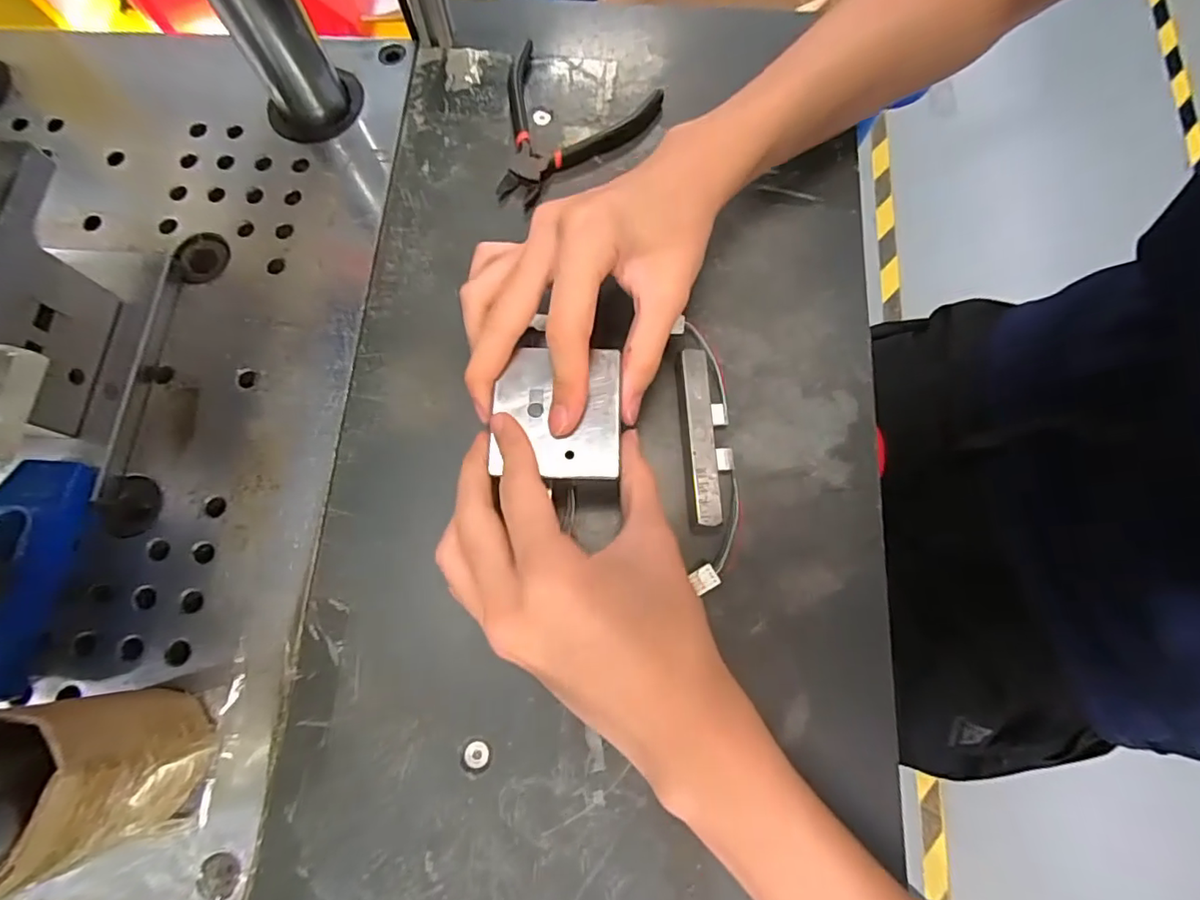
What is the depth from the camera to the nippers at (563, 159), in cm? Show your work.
Edges: (499, 201), (662, 90)
Physical size across the view ~ 12.6 cm
Size in pixels = sqrt((662 - 499)**2 + (201 - 90)**2) = 197 px
Focal length ~ 570 px
Depth = focal length * physical size / size in pixels = 570 * 12.6 / 197 = 36.5 cm
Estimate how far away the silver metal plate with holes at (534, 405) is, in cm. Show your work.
Edges: (492, 412), (619, 412)
Physical size across the view ~ 6.0 cm
Size in pixels = 619 - 492 = 127 px
Depth = focal length * physical size / size in pixels = 570 * 6.0 / 127 = 26.9 cm
